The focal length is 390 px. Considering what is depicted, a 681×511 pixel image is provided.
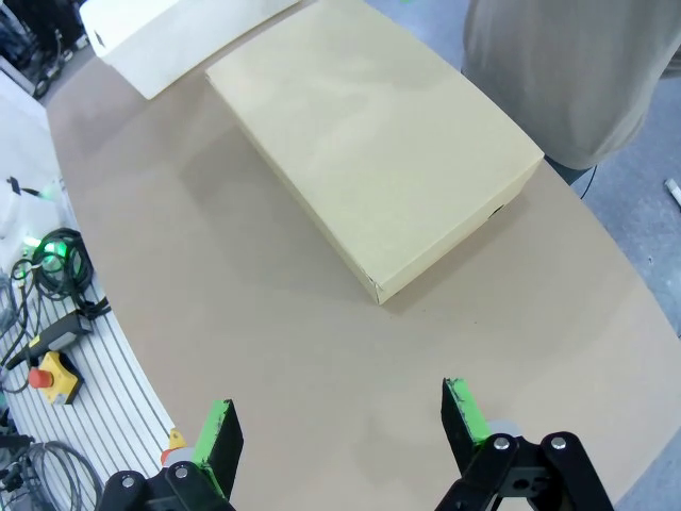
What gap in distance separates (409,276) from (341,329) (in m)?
0.107

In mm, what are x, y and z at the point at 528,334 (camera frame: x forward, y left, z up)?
(414, -220, -81)

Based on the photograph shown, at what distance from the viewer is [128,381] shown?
0.608m

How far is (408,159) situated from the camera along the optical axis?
0.353 meters

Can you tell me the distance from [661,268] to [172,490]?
1768mm

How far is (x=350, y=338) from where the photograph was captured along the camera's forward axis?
0.442 meters

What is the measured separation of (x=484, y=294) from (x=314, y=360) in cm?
21.3

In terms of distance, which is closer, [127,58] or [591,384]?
[591,384]

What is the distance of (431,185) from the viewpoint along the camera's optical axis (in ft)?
1.128

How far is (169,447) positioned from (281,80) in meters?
0.541

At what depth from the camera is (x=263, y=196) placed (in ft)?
1.635

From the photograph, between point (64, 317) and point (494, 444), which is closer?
point (494, 444)

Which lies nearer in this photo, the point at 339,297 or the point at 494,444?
the point at 494,444

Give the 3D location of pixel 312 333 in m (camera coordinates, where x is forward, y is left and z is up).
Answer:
(0.449, 0.033, -0.080)

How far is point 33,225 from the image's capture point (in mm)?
622

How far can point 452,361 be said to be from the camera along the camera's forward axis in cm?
42.0

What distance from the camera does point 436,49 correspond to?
1652 mm

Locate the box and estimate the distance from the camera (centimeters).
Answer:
(372, 139), 36.2 centimeters
